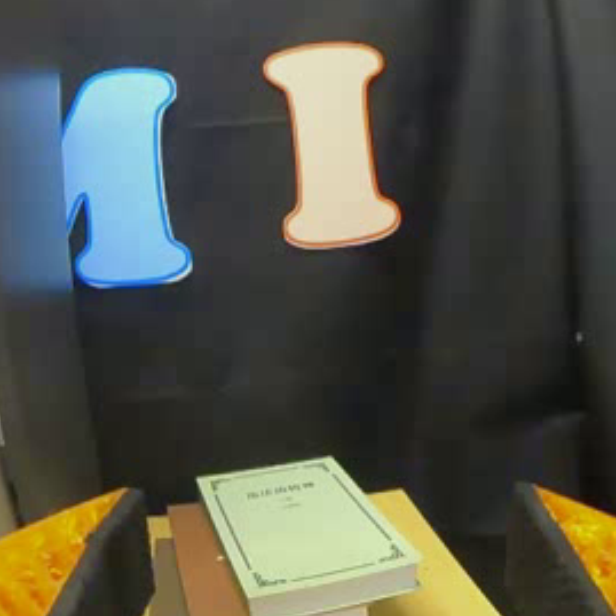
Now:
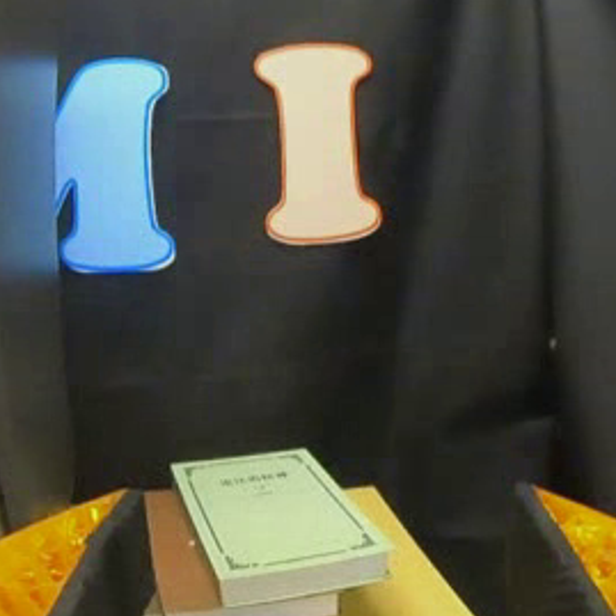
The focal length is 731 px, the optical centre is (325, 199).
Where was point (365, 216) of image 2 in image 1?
[383, 217]
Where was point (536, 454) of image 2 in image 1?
[565, 451]
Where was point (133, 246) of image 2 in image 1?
[149, 258]
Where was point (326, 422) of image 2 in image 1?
[352, 427]
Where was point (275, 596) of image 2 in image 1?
[306, 611]
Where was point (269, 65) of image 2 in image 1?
[278, 67]
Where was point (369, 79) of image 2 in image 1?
[382, 77]
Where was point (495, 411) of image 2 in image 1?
[523, 408]
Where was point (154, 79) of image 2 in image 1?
[161, 87]
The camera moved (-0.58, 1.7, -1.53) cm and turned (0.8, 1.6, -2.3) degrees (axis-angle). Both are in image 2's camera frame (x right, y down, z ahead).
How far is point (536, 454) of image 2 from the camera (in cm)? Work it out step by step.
Same point in image 1: (565, 451)
Lens distortion: too large to triangulate
Estimated depth ≈ 102.1 cm
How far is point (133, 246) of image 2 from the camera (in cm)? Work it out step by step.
Same point in image 1: (149, 258)
Lens distortion: too large to triangulate
Estimated depth ≈ 92.6 cm
